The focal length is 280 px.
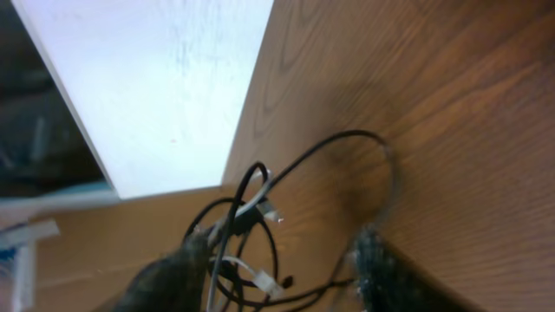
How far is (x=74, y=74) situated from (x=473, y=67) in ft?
1.90

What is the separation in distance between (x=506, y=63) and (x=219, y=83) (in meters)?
0.51

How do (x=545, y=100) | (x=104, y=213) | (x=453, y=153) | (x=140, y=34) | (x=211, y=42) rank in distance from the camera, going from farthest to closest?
(x=104, y=213) > (x=211, y=42) > (x=140, y=34) > (x=453, y=153) > (x=545, y=100)

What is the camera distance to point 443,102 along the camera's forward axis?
0.21 m

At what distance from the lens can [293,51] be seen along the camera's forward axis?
415 mm

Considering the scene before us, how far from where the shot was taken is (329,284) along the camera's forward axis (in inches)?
15.24

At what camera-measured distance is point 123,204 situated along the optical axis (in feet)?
3.18

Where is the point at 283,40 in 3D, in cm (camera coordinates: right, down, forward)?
(1.3, -18.0, 44.2)

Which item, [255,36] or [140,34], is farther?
[255,36]

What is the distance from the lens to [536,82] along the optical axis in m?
0.15

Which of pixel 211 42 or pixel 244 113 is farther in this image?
pixel 244 113

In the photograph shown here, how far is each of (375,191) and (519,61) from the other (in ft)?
0.52

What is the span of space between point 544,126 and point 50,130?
1275mm

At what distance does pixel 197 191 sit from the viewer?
1.07 metres

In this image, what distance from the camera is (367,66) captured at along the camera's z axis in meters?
0.28

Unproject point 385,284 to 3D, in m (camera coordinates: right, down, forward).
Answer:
(0.024, 0.029, 0.061)

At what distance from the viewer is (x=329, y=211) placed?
0.37m
